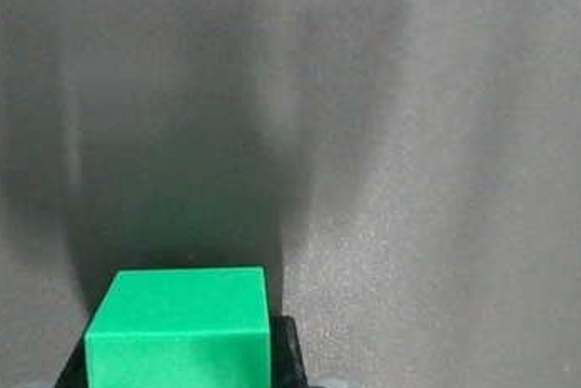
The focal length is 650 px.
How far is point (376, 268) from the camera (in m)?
0.166
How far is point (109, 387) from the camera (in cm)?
12.1
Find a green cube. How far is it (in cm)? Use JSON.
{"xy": [179, 338], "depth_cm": 12.0}
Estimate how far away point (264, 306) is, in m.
0.132
